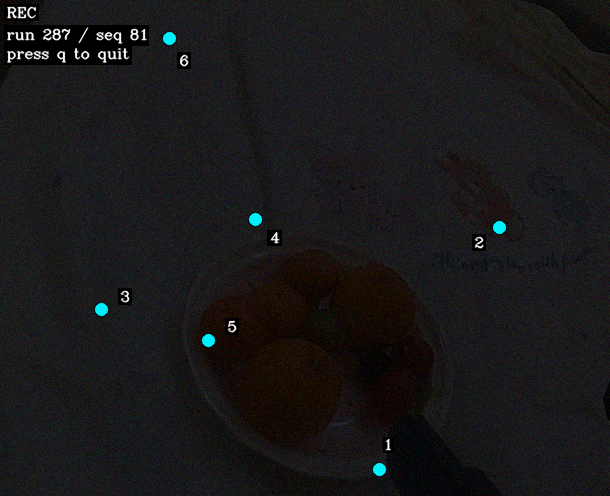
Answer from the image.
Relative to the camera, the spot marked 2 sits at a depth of 49.0 cm.
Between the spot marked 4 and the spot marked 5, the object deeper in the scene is the spot marked 4.
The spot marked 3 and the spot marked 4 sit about 16.7 cm from each other.
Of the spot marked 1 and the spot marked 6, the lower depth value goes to the spot marked 1.
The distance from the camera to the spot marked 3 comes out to 27.2 cm.
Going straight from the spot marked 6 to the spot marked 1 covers 58.8 cm.
